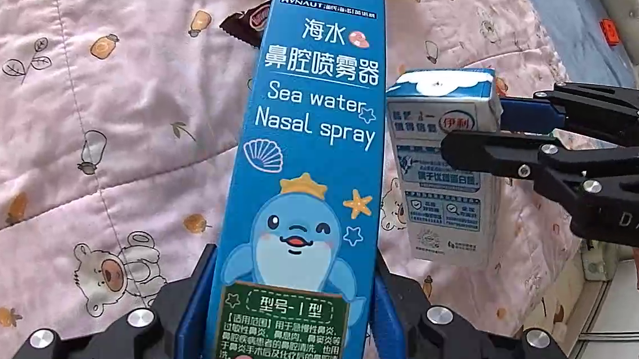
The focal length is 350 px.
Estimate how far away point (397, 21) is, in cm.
31.4
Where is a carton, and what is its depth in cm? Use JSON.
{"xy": [444, 195], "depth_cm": 16.8}
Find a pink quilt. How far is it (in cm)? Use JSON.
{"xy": [5, 127], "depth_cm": 16.5}
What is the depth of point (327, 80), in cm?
11.4
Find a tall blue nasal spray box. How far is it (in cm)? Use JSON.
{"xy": [311, 138], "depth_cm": 10.7}
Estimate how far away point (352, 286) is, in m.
0.093
